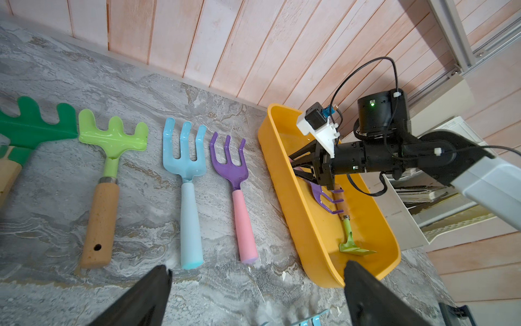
Q1. Does the hand's line of travel pass the purple fork at (232, 172) at a distance of 50 millimeters or less? Answer yes or no.
A1. no

Q2. Robot, how far forward along the tool axis is the purple fork at (232, 172) from your fingertips?
A2. about 221 millimeters

Q3. Which way is the small green hand rake at (113, 139), left or right of the gripper jaws?
A3. left

Q4. How far must I push the gripper forward so the fingertips line up with the small green hand rake at (113, 139)?
A4. about 165 millimeters

Q5. Please tell me how far I should go up or down in the gripper's frame to center on the small green hand rake at (113, 139).
A5. up 10 millimeters

